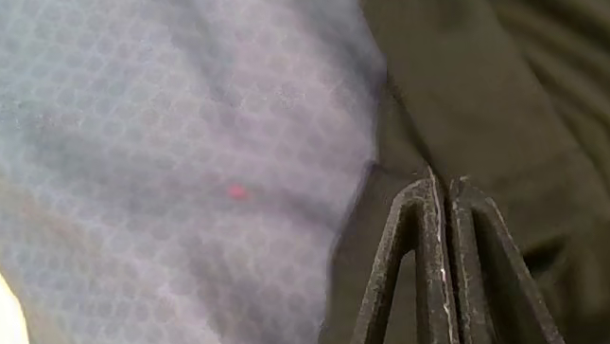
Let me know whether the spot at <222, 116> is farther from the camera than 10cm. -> Yep.
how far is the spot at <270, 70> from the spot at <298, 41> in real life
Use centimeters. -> About 1.4cm.
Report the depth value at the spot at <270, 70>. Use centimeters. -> About 20.8cm.
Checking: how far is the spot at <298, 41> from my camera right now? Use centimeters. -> About 20.9cm.
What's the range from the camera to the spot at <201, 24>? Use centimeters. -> About 21.1cm.
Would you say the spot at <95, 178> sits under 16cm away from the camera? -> Nope.
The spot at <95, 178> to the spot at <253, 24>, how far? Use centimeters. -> About 7.3cm.
